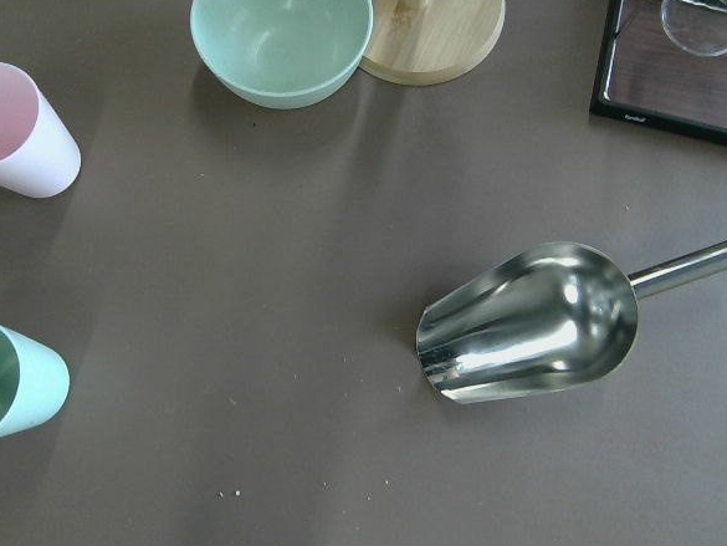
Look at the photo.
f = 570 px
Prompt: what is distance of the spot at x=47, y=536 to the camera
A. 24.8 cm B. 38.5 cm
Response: B

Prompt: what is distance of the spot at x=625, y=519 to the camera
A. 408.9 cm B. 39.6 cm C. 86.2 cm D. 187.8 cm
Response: B

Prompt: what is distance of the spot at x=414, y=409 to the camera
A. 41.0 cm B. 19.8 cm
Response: A

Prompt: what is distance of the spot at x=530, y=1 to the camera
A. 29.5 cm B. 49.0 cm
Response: B

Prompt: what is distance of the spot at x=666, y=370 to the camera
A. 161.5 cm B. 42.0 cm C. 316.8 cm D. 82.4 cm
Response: B

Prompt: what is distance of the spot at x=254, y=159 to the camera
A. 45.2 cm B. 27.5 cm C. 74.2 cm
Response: A

